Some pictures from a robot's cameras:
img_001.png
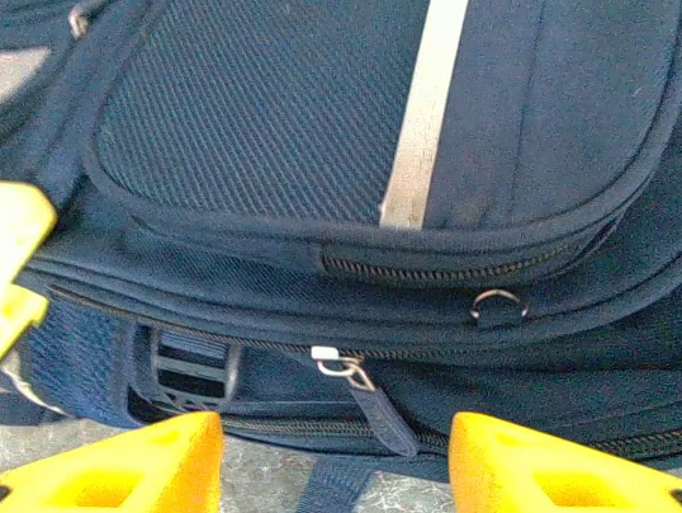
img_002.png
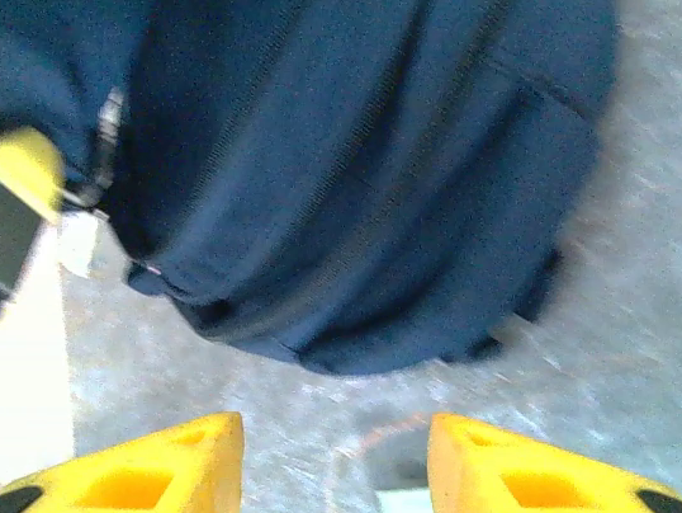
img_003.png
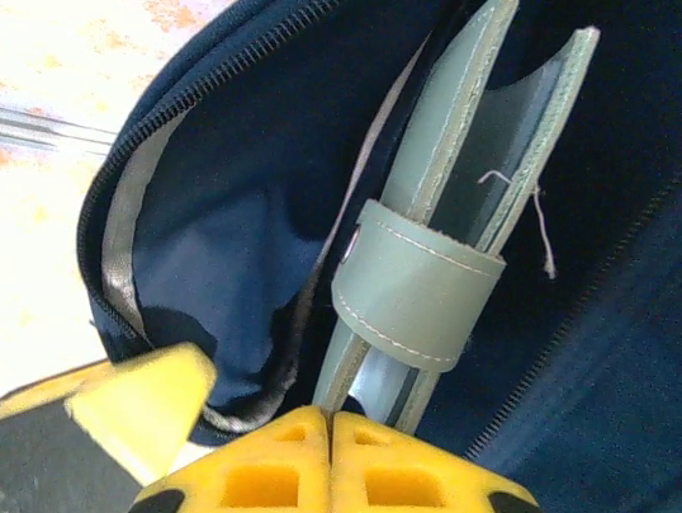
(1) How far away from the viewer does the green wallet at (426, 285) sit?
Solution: The picture puts the green wallet at (426, 285) at a depth of 82 mm.
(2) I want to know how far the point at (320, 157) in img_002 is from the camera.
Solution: The depth of the point at (320, 157) in img_002 is 188 mm.
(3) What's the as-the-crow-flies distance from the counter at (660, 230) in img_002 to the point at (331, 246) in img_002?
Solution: Straight-line distance, the counter at (660, 230) in img_002 to the point at (331, 246) in img_002: 123 mm.
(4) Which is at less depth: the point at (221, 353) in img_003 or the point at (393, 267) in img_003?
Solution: In the comparison between the point at (221, 353) in img_003 and the point at (393, 267) in img_003, the closer to the camera is the point at (393, 267) in img_003.
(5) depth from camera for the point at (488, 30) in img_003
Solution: Along the camera's viewing axis, the point at (488, 30) in img_003 is 80 mm out.
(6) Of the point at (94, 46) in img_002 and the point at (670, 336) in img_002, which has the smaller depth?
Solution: Out of the point at (94, 46) in img_002 and the point at (670, 336) in img_002, closest to the camera is the point at (670, 336) in img_002.
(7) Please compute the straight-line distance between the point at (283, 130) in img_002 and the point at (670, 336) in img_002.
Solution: The estimated distance from the point at (670, 336) in img_002 to the point at (283, 130) in img_002 is 161 mm.
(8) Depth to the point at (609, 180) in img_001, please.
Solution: The point at (609, 180) in img_001 appears at a camera distance of 108 mm.
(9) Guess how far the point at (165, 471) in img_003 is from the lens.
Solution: From where the picture was taken, the point at (165, 471) in img_003 is about 137 mm away.
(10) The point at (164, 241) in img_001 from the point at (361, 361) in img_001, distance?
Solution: Between the point at (164, 241) in img_001 and the point at (361, 361) in img_001, the distance is 67 mm.
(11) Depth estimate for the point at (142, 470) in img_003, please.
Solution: The point at (142, 470) in img_003 lies at roughly 134 mm from the camera.
